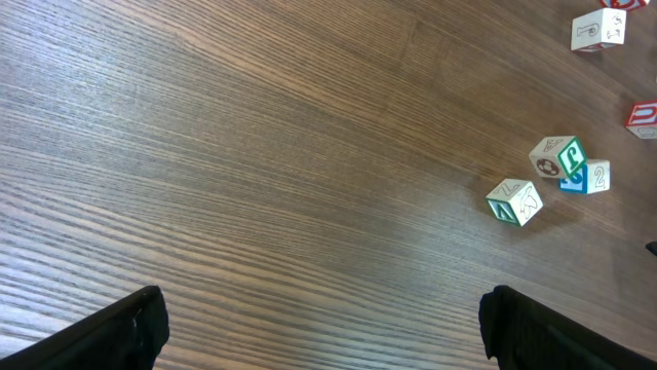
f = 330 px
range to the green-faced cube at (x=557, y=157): 0.302 m
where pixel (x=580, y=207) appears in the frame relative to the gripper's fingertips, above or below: above
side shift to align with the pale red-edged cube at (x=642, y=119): right: 0.339 m
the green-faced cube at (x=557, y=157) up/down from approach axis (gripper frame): down: 0.038 m
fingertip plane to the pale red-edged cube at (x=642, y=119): 0.282 m
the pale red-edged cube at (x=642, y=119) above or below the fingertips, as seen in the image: above
